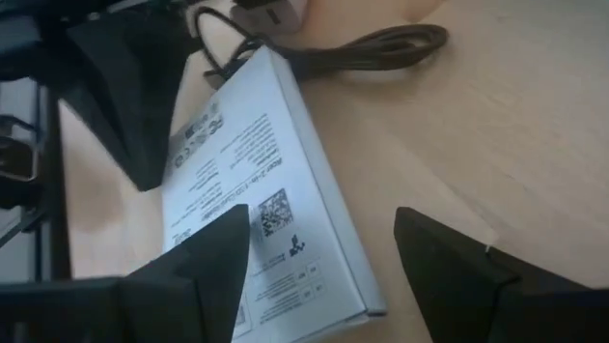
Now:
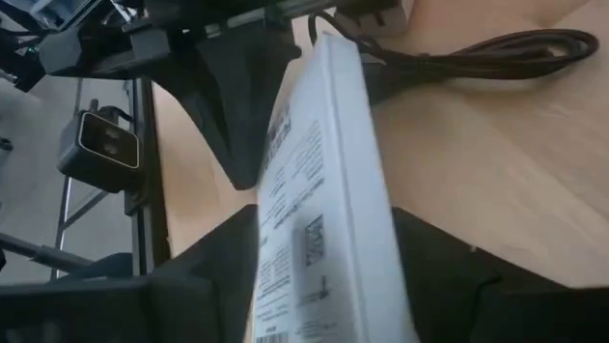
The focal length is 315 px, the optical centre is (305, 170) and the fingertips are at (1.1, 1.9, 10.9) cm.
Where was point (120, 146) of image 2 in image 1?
[9, 157]
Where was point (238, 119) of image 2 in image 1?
[132, 112]
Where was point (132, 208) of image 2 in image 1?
[30, 224]
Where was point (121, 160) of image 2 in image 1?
[11, 172]
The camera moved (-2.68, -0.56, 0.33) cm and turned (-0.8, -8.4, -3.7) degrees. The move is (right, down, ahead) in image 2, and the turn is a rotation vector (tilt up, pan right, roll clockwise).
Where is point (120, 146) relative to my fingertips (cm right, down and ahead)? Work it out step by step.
Match in image 1: (9, 157)
Lens distortion: small
Without the rotation = (9, 157) rotated by (0.8, 8.4, 3.7) degrees = (87, 139)
Parallax in x = 87 - 120 = -33 px
Pixels from centre = 87 - 305 = -218 px
Depth = (focal length × move right - pixels from centre × move ahead) / parallax = (315 × (-2.68) - (-218) × 0.33) / (-33) = (-844.2 - (-71.94)) / (-33) = -772.26 / (-33) = 23.4 cm
Right of the camera ≈ -13.9 cm
Down from the camera ≈ -1.8 cm
From the fingertips = (right, down, depth) - fingertips = (-13.9, -1.8, 23.4) - (1.1, 1.9, 10.9) = (-15.0, -3.7, 12.5) cm
Is that point where the fingertips would close? no
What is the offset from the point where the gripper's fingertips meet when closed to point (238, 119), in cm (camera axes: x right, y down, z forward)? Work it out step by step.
Match in image 1: (132, 112)
Lens distortion: small
Without the rotation = (132, 112) rotated by (0.8, 8.4, 3.7) degrees = (191, 102)
Parallax in x = 191 - 238 = -47 px
Pixels from centre = 191 - 305 = -114 px
Depth = (focal length × move right - pixels from centre × move ahead) / parallax = (315 × (-2.68) - (-114) × 0.33) / (-47) = (-844.2 - (-37.62)) / (-47) = -806.58 / (-47) = 17.2 cm
Right of the camera = (x - centre x) × depth / focal length = (238 - 305) × 17.2 / 315 = -3.7 cm
Down from the camera = (y - centre y) × depth / focal length = (119 - 170) × 17.2 / 315 = -2.8 cm
From the fingertips = (right, down, depth) - fingertips = (-3.7, -2.8, 17.2) - (1.1, 1.9, 10.9) = (-4.8, -4.7, 6.3) cm
Is that point where the fingertips would close? no
